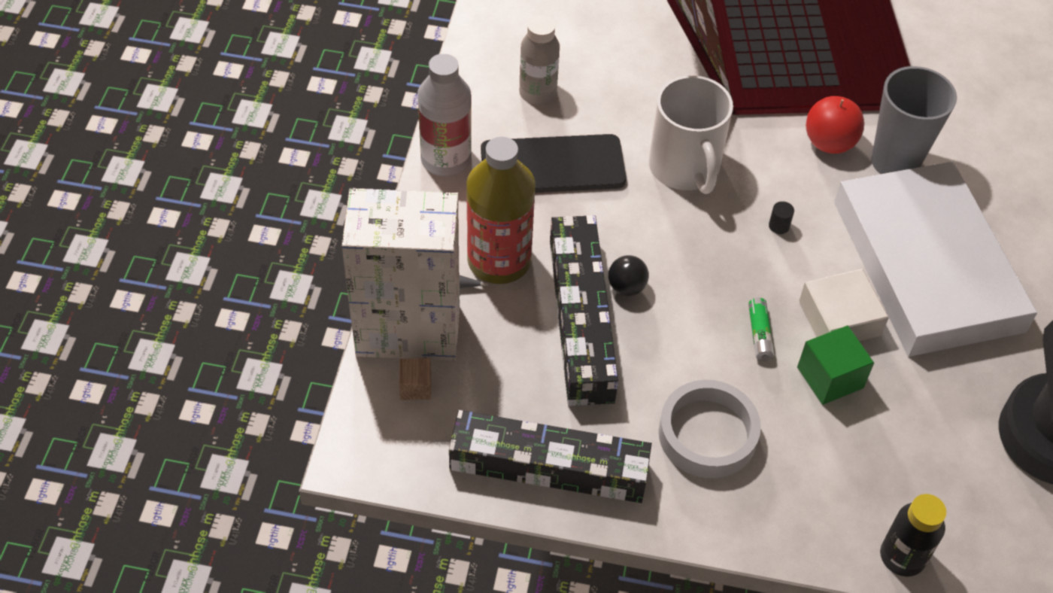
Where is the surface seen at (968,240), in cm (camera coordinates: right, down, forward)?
(45.4, -5.8, 148.0)

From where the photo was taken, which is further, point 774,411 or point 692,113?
point 692,113

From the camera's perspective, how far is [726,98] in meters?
1.512

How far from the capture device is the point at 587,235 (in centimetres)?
146.2

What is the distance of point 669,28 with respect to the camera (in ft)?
5.571

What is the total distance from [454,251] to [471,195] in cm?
11.2

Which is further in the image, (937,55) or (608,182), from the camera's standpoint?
(937,55)

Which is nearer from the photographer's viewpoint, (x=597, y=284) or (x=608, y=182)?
(x=597, y=284)

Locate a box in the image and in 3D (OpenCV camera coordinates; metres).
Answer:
(583, 311), at (0.055, 0.015, 1.407)

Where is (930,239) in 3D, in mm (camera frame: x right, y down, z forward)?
(414, -58, 1479)

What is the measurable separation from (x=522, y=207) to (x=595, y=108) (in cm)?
27.9

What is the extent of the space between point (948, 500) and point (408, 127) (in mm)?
1628

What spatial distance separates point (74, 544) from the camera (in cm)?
224.0

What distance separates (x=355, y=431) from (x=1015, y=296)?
26.29 inches

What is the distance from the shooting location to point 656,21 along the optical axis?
5.593 ft

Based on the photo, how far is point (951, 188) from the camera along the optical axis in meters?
1.520

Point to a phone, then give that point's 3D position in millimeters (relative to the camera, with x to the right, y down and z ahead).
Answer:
(572,162), at (49, -146, 1563)

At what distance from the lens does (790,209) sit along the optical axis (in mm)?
1508

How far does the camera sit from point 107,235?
259.0 centimetres
